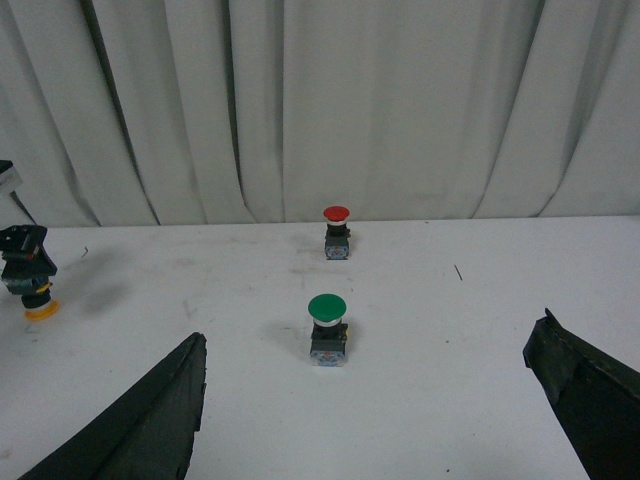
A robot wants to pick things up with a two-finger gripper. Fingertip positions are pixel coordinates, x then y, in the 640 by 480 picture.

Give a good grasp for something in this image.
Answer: [[317, 230], [355, 230]]

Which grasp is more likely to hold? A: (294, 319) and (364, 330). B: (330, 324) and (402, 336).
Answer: A

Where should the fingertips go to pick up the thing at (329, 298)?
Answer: [[299, 328], [356, 327]]

